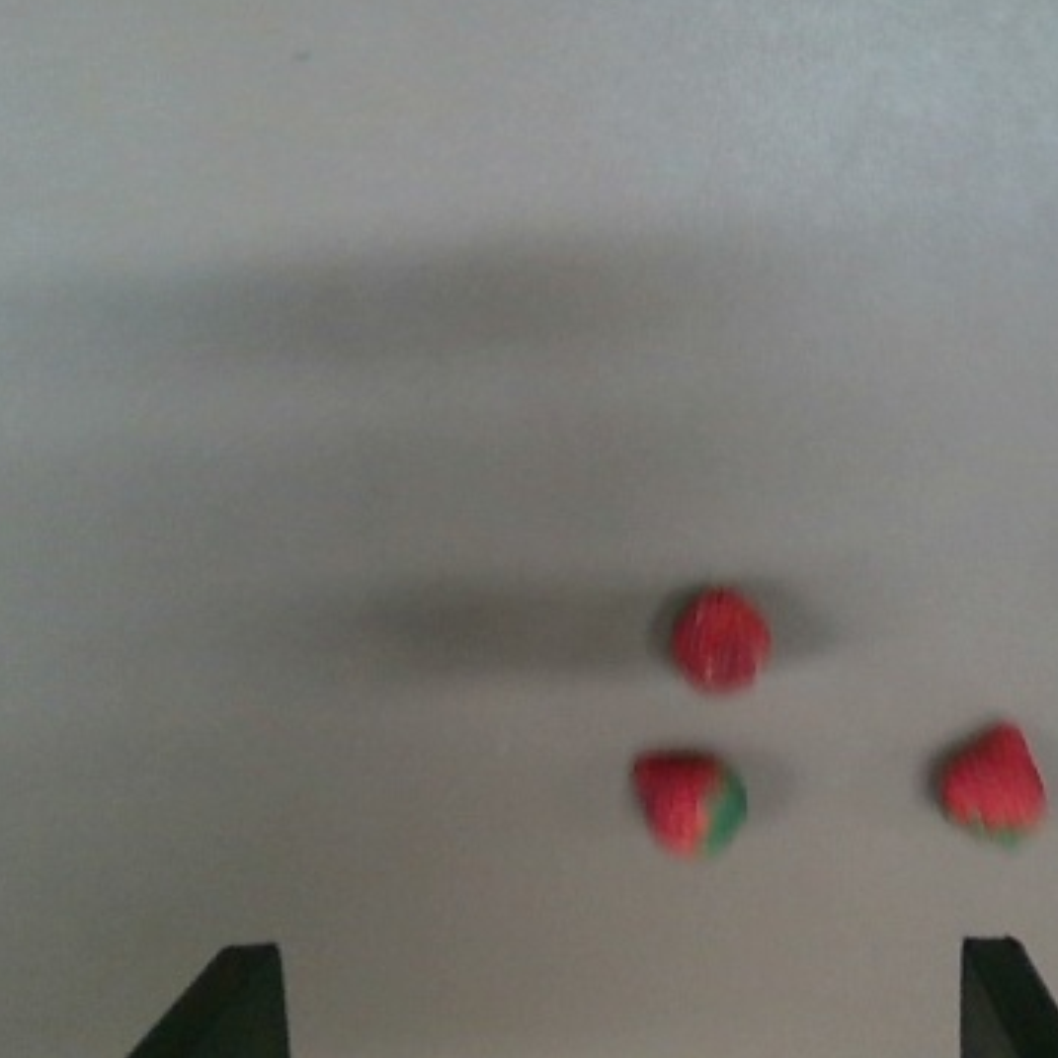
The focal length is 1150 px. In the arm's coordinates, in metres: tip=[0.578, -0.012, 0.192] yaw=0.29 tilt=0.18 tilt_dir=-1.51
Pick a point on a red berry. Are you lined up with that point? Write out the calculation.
Red berry: pixel (724, 641)
Spot straight below the gripper: (684, 555)
Error right in the image ≈ 0.012 m
Error up in the image ≈ -0.022 m
Image right, in the arm's axes = (cos(yaw), sin(yaw)) = (cos(0.29), sin(0.29)) = (0.958, 0.286)
Image up, in the arm's axes = (-sin(yaw), cos(yaw)) = (-0.286, 0.958)
Move = error right · image right + error up · image up = 0.012 · (0.958, 0.286) + (-0.022) · (-0.286, 0.958) = (0.018, -0.018) m
Goal = tip + move = (0.578, -0.012) + (0.018, -0.018) = (0.596, -0.030) m
Distance to move = √(0.018² + (-0.018)²) = 0.025 m
Lined up (within 0.02 m)? 0.025 ≥ 0.02, so no
